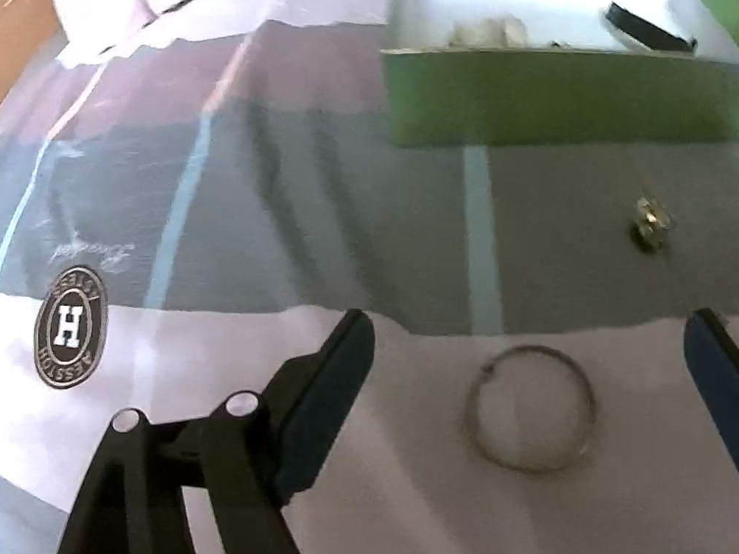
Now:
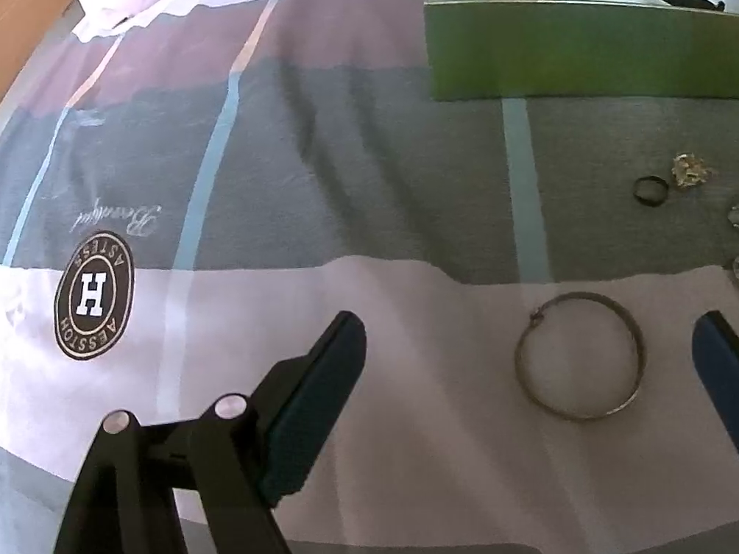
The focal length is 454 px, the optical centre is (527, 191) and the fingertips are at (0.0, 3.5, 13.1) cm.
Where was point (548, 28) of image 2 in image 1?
[511, 75]
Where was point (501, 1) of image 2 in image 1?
[462, 49]
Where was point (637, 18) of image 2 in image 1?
[603, 64]
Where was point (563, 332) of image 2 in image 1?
[513, 385]
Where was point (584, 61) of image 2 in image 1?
[545, 107]
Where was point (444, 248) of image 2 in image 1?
[398, 298]
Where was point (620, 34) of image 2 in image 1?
[585, 80]
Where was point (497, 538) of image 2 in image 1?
out of view
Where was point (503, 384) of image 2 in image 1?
[451, 434]
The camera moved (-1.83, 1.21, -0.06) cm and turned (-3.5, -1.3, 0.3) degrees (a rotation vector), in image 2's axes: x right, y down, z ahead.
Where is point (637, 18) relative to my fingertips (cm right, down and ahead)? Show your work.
Same point in image 1: (603, 64)
Lens distortion: too large to triangulate
Depth ≈ 23.8 cm
Right of the camera ≈ 6.2 cm
Down from the camera ≈ -9.8 cm
From the fingertips = (right, down, depth) - fingertips = (6.2, -9.8, 23.8) - (0.0, 3.5, 13.1) = (6.2, -13.3, 10.7) cm
Would closing now pinch that exact spot? no
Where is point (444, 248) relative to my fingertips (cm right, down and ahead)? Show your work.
Same point in image 1: (398, 298)
Lens distortion: too large to triangulate
Depth ≈ 21.7 cm
Right of the camera ≈ -4.1 cm
Down from the camera ≈ 2.8 cm
From the fingertips = (right, down, depth) - fingertips = (-4.1, 2.8, 21.7) - (0.0, 3.5, 13.1) = (-4.1, -0.7, 8.6) cm
Would closing now pinch that exact spot? no
